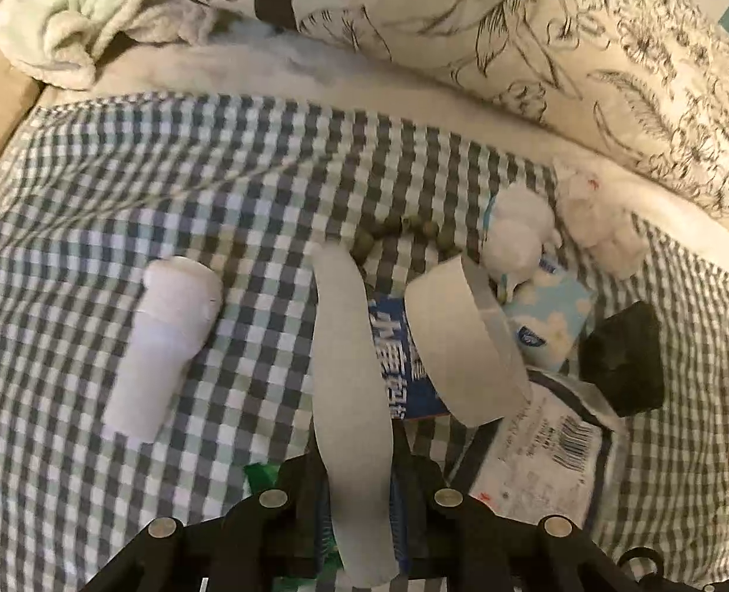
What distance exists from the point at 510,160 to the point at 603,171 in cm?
12.3

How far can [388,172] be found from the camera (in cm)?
22.4

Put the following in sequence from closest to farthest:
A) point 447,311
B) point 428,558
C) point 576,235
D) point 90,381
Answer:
1. point 428,558
2. point 447,311
3. point 90,381
4. point 576,235

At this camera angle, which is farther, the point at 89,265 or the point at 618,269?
the point at 618,269

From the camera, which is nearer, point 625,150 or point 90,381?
point 90,381

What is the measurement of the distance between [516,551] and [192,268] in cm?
16.9

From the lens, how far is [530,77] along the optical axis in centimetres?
23.1

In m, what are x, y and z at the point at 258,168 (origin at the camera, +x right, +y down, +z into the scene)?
(-0.067, -0.083, 0.217)

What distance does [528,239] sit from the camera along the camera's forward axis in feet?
0.622

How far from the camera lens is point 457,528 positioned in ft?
0.208

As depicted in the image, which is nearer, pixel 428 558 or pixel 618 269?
pixel 428 558

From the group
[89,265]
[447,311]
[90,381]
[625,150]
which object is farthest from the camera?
[625,150]

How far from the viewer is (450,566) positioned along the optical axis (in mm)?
57

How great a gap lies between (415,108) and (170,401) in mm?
272

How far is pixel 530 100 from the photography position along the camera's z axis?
25.0 cm

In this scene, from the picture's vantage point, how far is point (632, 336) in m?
0.179

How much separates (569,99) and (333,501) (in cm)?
32.9

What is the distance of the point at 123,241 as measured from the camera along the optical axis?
18.1 cm

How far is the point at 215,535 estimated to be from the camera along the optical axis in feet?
0.206

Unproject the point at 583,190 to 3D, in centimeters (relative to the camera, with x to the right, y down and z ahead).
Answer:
(16.0, -8.2, 22.4)

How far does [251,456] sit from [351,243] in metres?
0.125

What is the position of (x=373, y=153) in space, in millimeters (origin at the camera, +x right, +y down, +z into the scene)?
(6, -93, 224)

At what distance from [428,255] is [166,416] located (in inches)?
6.62
